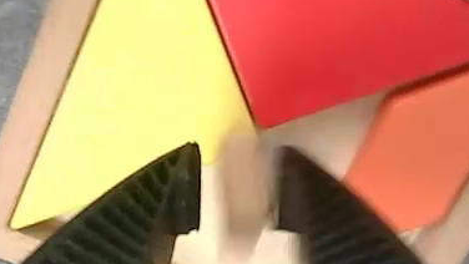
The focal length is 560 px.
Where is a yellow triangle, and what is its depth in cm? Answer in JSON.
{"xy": [151, 86], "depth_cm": 14.4}
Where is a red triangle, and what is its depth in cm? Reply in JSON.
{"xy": [326, 25], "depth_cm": 13.7}
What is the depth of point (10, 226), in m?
0.154
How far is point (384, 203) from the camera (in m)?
0.150
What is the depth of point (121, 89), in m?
0.144
